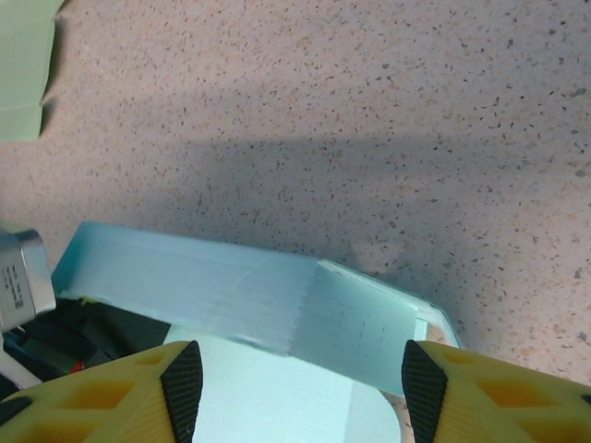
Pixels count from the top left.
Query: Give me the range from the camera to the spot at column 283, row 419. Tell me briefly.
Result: About 24.1 cm from the camera.
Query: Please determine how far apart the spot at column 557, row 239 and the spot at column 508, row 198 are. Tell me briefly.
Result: It's about 3.2 cm.
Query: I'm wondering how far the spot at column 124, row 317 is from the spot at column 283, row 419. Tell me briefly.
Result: 12.3 cm or so.
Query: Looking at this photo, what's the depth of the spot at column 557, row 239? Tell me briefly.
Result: Roughly 19.0 cm.
